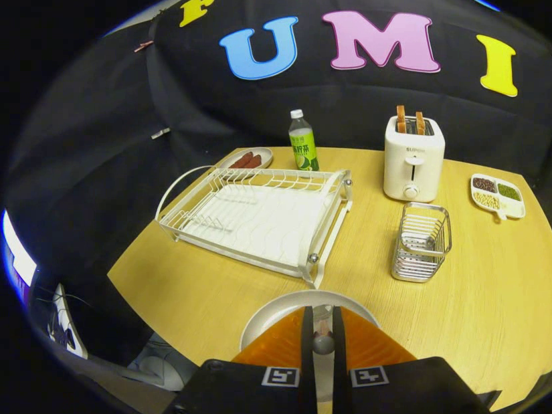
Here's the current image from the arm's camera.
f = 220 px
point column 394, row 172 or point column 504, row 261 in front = point column 504, row 261
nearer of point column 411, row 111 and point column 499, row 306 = point column 499, row 306
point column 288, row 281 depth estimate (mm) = 334
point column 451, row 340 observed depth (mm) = 159
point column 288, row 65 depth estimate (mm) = 609
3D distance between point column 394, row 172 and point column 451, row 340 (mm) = 356
